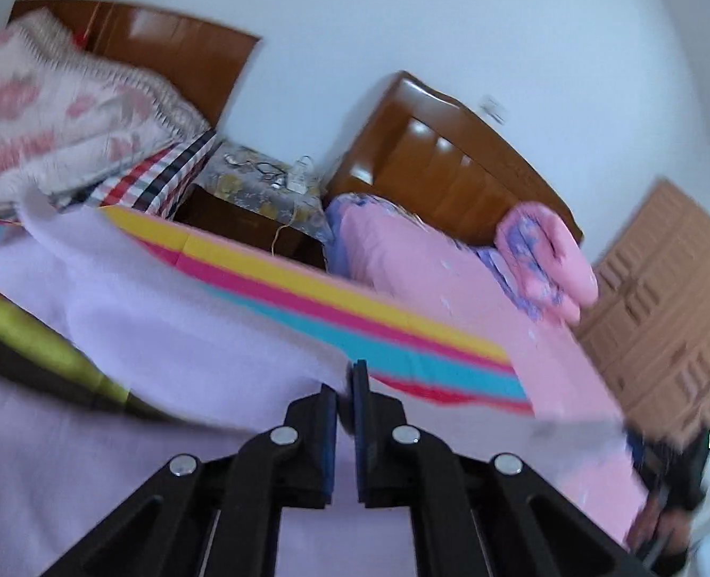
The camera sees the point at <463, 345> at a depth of 61 centimetres.
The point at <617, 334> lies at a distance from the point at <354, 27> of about 290 centimetres.
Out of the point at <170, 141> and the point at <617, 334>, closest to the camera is the point at <170, 141>.
